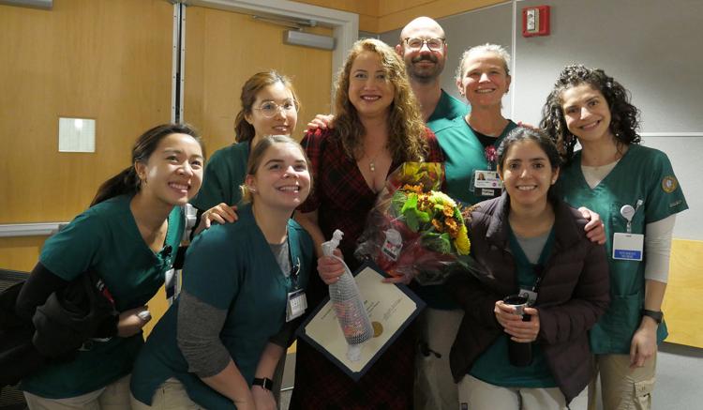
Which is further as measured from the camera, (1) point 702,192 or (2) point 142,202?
(1) point 702,192

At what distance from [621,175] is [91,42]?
3.05m

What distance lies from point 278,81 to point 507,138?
0.98 meters

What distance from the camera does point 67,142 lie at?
11.0 ft

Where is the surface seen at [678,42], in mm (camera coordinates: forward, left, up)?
(2646, -1578, 783)

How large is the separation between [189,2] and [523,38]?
7.15 ft

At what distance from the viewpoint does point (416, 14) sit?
4.11 m

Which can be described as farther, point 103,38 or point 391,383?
point 103,38

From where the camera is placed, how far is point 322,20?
4117 mm

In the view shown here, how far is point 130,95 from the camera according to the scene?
3510 millimetres

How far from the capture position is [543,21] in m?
3.17

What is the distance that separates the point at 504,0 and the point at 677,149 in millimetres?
1389

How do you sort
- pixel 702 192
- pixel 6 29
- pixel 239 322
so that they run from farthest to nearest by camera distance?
pixel 6 29, pixel 702 192, pixel 239 322

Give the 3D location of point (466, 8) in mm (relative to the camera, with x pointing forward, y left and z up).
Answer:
(3678, -771, 1315)

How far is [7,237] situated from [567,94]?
307cm

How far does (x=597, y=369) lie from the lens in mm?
2162

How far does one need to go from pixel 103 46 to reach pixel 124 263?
7.24 ft

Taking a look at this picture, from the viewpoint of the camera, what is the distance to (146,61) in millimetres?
3549

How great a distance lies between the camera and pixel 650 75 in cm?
276

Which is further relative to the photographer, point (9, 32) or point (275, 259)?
point (9, 32)

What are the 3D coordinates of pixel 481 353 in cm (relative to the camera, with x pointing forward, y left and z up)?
(187, -44, -51)

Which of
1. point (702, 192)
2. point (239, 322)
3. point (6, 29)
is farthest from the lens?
point (6, 29)

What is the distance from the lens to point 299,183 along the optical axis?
176 cm
